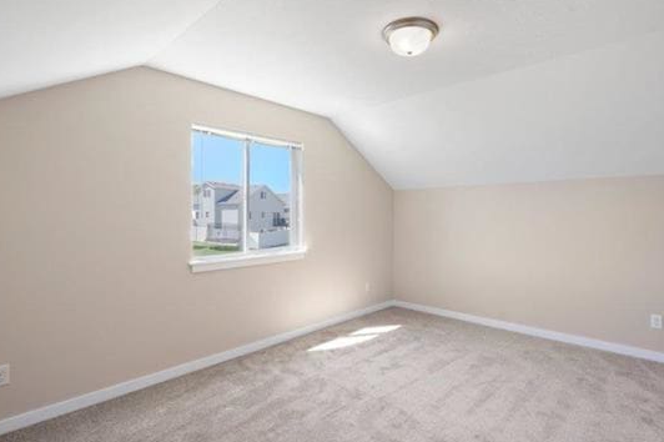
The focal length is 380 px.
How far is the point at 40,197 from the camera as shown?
2318mm

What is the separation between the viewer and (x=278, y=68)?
272 centimetres

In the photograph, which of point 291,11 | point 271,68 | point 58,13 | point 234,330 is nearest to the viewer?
point 58,13

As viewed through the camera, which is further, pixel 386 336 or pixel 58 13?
pixel 386 336

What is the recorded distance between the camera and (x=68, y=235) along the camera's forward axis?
2421 mm

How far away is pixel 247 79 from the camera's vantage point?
2.95m

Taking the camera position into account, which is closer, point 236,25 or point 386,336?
point 236,25

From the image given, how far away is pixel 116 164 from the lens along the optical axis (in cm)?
262

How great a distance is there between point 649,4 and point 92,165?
329cm

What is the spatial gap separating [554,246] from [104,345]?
392 cm

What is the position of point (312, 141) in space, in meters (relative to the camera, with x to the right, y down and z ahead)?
(-0.20, -0.83, 3.93)

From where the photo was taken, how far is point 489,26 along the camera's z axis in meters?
2.05

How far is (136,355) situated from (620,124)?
3965mm

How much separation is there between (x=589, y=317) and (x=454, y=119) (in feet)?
7.35

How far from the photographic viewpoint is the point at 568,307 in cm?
356

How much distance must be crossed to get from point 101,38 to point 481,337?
3.79 m

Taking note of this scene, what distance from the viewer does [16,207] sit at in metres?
2.24

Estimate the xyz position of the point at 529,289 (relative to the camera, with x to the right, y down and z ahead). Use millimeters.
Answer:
(2047, 703, 3810)

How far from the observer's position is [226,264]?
320 centimetres

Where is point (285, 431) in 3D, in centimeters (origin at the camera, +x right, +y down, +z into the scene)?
(-27, 122, 220)

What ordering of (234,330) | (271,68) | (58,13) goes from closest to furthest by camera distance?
(58,13) → (271,68) → (234,330)

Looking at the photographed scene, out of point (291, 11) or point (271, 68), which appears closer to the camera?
point (291, 11)

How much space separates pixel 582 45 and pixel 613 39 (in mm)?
156
